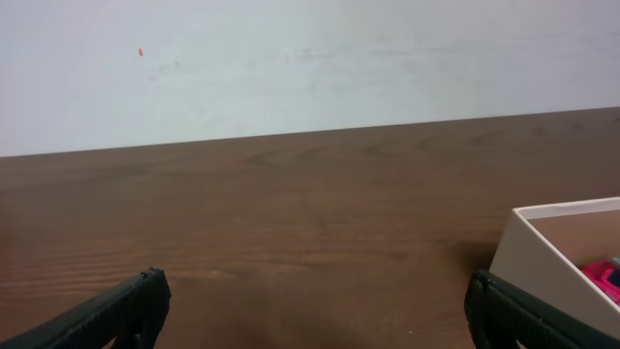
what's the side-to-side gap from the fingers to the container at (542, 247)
150mm right to line up with the container at (542, 247).
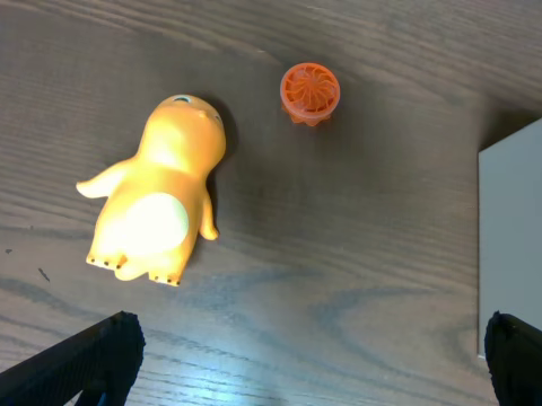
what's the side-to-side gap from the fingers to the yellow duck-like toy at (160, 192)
100mm left to line up with the yellow duck-like toy at (160, 192).
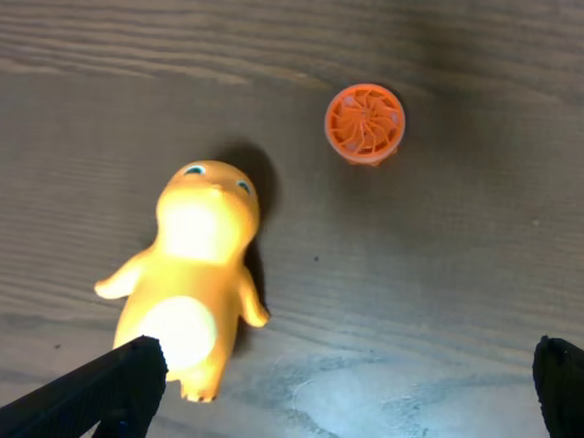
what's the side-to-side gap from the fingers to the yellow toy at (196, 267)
85mm left to line up with the yellow toy at (196, 267).
